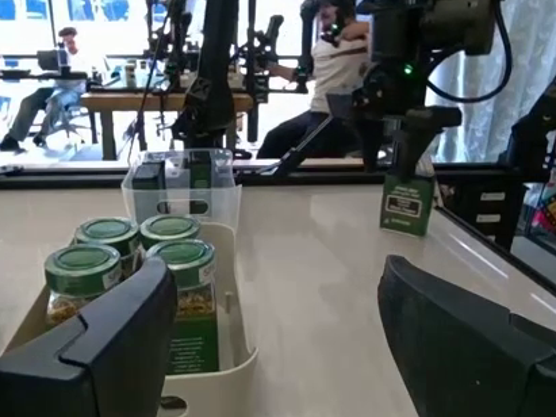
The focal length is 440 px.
the spot at pixel (480,391) depth value:
71mm
the spot at pixel (168,299) z distance from camera:
92mm
the spot at pixel (0,406) depth value:
38mm
the spot at pixel (472,344) depth from viewpoint:
72mm
measured depth of the spot at pixel (253,252):
570mm
